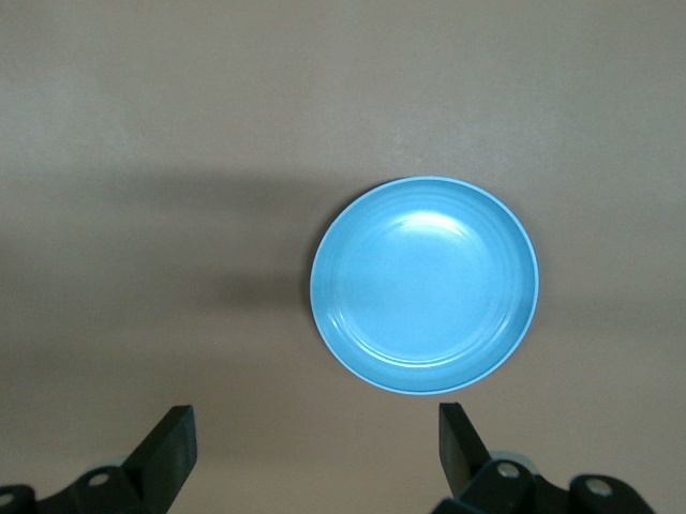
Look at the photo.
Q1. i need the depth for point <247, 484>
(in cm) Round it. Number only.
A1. 43

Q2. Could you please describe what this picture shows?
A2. The picture shows a round, glossy blue plate resting on a plain greyish-beige surface, with two black gripper fingers visible at the bottom edge.

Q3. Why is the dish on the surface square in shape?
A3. The dish is not square; it is round.

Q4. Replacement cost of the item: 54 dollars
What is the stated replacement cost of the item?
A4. The stated replacement cost is 54 dollars.

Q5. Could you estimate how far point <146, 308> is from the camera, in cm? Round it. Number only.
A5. 39

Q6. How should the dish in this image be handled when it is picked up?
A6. Gently, by its rim.

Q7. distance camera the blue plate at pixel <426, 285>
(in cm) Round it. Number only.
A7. 38

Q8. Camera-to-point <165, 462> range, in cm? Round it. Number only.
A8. 12

